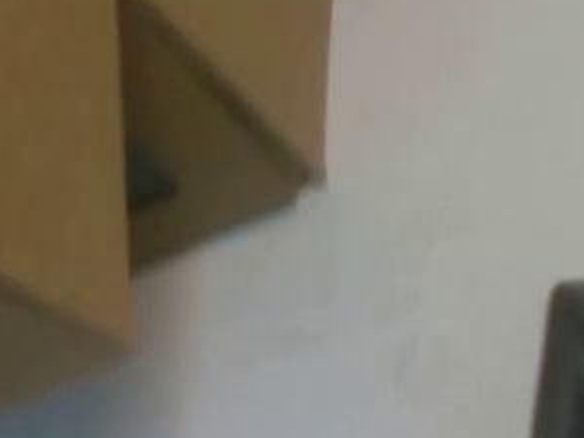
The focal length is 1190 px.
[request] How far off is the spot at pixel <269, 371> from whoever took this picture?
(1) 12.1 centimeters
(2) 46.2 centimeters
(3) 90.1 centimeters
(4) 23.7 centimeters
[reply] (2)
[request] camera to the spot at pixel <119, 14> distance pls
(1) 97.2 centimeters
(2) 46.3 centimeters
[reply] (2)
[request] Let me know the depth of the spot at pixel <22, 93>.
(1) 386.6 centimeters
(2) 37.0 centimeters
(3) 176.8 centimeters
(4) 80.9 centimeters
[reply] (2)
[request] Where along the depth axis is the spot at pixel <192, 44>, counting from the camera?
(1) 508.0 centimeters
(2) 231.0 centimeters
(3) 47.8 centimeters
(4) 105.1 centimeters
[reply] (3)
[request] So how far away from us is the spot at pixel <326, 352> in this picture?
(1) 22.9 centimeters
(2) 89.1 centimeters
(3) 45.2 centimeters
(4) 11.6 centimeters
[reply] (3)
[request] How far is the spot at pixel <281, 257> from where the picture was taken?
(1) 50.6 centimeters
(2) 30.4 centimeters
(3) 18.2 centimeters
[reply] (1)
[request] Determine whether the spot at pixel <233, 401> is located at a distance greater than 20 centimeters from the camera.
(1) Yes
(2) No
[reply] (1)
